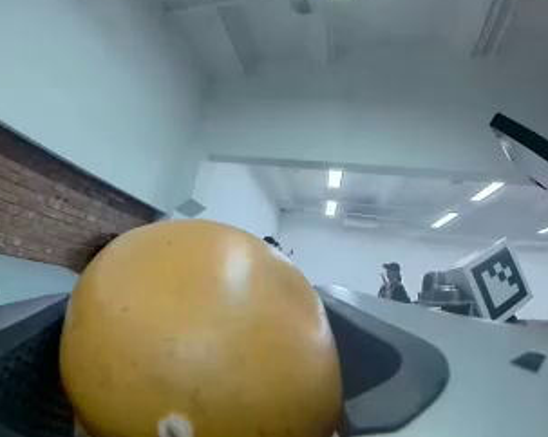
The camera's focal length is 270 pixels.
The surface at <427, 284> from the food at <199, 358>, distance (meters)? Answer in JSON.
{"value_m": 0.31}
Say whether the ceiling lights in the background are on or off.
The ceiling lights are on.
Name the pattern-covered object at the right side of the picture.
A white cube with a black-and-white marker
Give the depth of the food at <199, 358> relative to the camera. Answer in meters. Answer in JSON.
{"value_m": 0.06}
Let me know the depth of the surface at <82, 31>. Answer in meters. Answer in JSON.
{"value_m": 1.14}
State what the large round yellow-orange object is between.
It is between the dark gripper's fingers.
